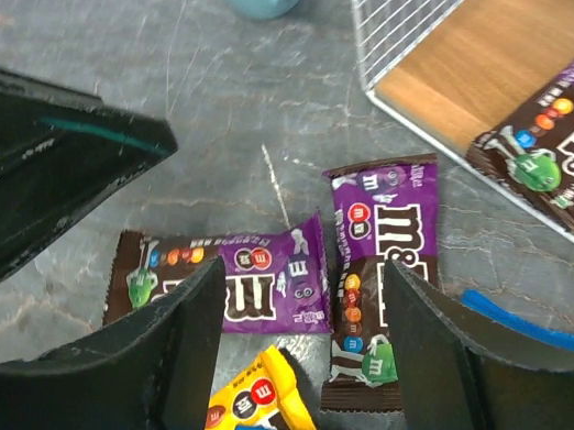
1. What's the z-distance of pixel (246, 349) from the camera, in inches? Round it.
9 in
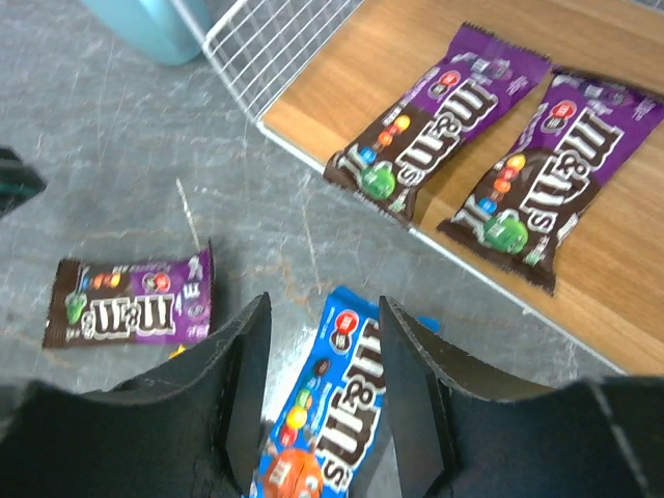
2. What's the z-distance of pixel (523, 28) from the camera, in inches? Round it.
10 in
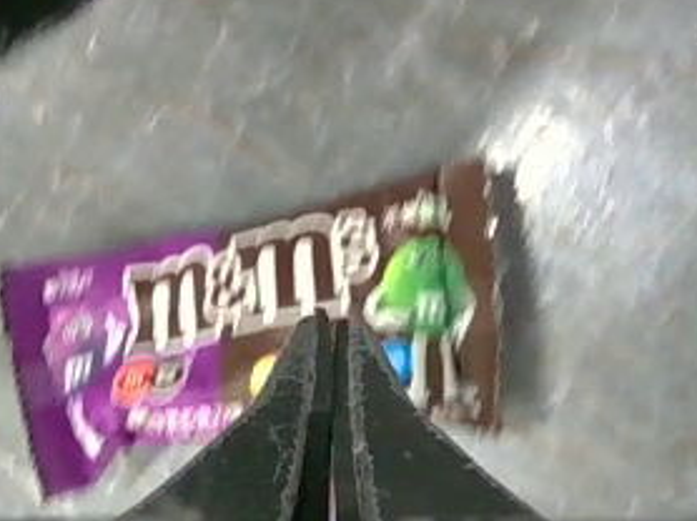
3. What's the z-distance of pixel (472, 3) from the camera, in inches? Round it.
9 in
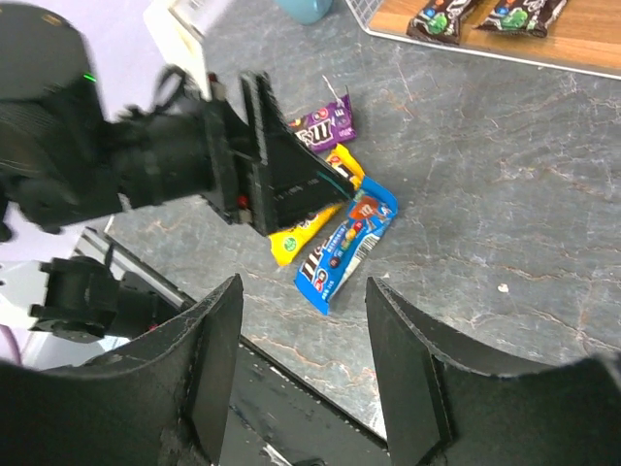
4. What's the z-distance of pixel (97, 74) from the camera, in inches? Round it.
26 in
